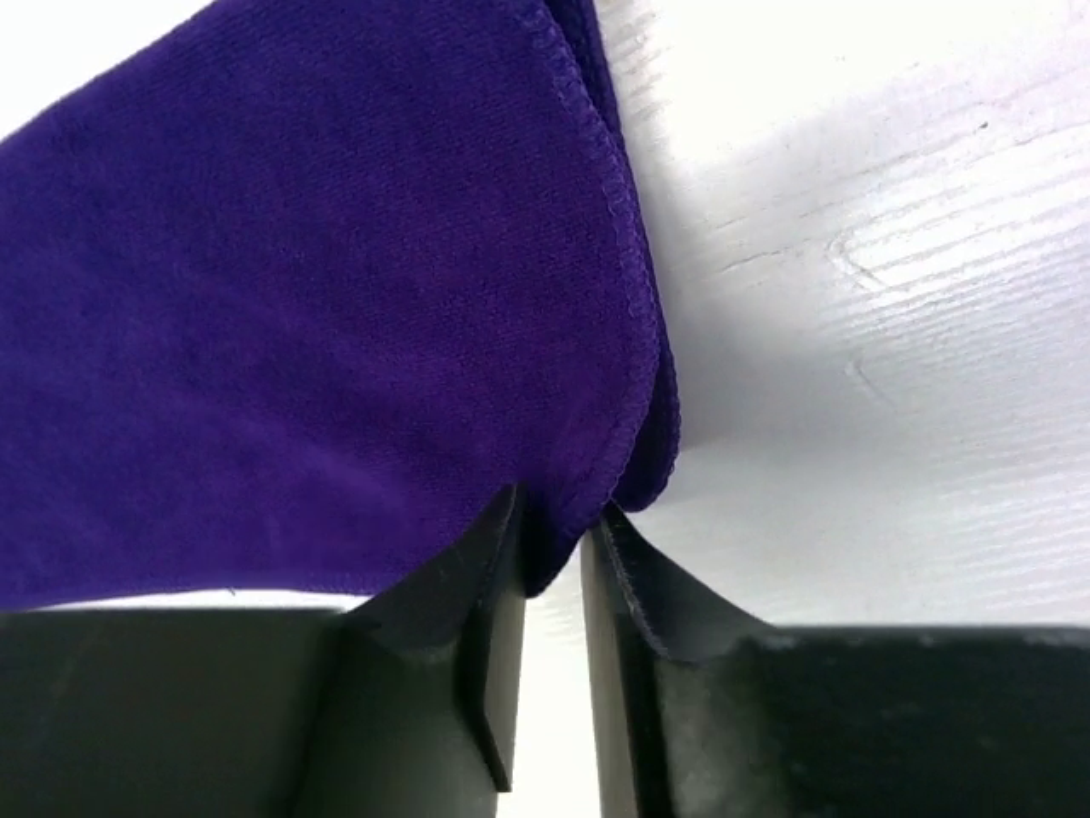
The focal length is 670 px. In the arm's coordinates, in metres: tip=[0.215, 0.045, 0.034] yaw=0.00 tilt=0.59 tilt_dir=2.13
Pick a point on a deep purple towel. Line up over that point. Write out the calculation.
Deep purple towel: at (327, 288)
Spot straight below the gripper: (552, 500)
Offset right in the picture ≈ -0.061 m
Offset up in the picture ≈ 0.042 m
Picture right, in the arm's axes = (cos(yaw), sin(yaw)) = (cos(0.00), sin(0.00)) = (1.000, 0.000)
Picture up, in the arm's axes = (-sin(yaw), cos(yaw)) = (0.000, 1.000)
Move = offset right * picture right + offset up * picture up = -0.061 * (1.000, 0.000) + 0.042 * (0.000, 1.000) = (-0.061, 0.042) m
Goal = tip + move = (0.215, 0.045) + (-0.061, 0.042) = (0.154, 0.087) m
Length of the move = sqrt((-0.061)^2 + 0.042^2) = 0.074 m
Lined up before moving (within 0.02 m)? 0.074 >= 0.02, so no
